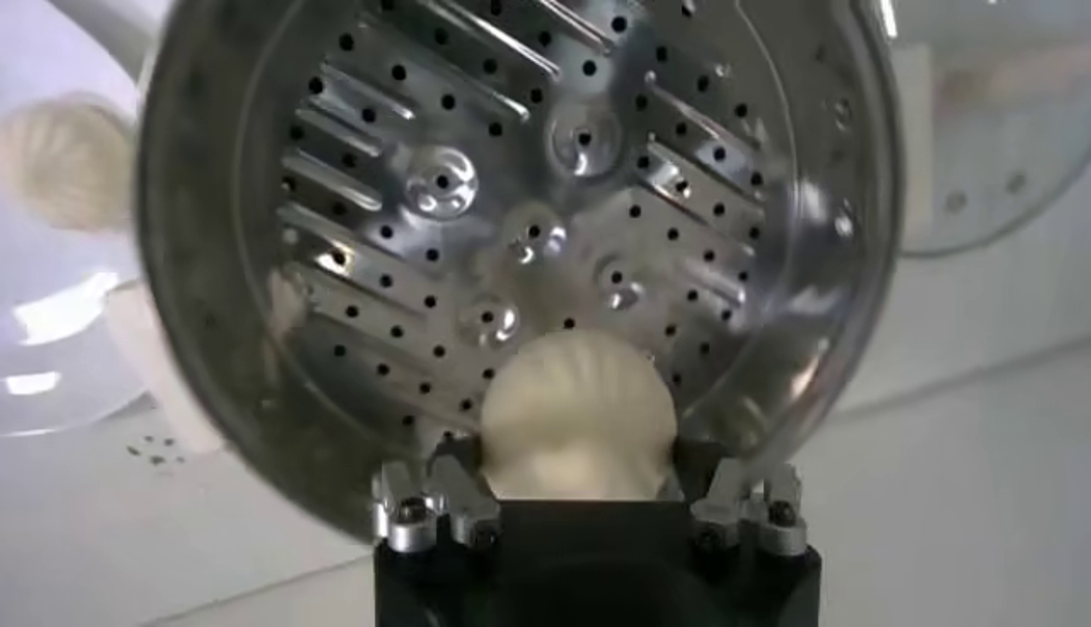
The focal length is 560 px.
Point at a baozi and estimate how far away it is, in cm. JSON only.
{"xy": [580, 414], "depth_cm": 22.4}
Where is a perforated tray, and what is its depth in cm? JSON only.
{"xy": [512, 205], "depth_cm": 27.9}
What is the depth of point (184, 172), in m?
0.21
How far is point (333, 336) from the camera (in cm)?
29.1
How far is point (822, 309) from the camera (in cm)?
26.7
